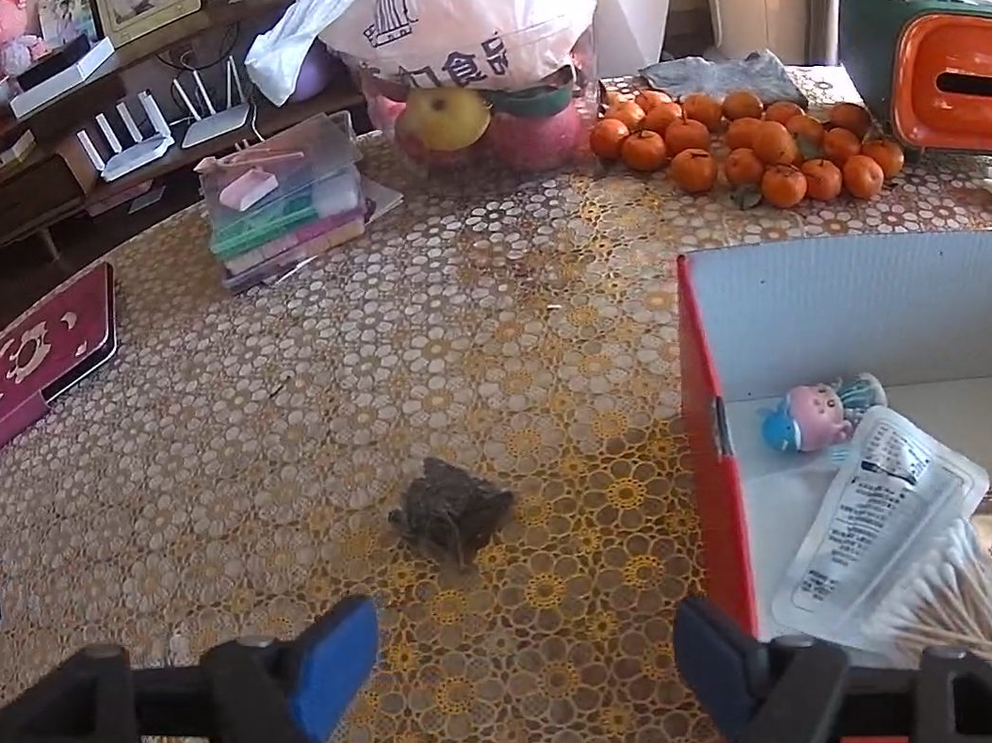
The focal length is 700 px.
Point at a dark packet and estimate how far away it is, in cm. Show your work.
Position in the image: (452, 514)
Opposite edges: (430, 554), (470, 473)
Size in the image = sqrt((470 - 430)^2 + (554 - 473)^2) = 90 px
True size ≈ 4.7 cm
Distance = focal length * true size / size in the image = 700 * 4.7 / 90 = 36.6 cm
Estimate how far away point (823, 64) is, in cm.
133.1
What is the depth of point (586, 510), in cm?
36.1
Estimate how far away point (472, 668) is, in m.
0.32
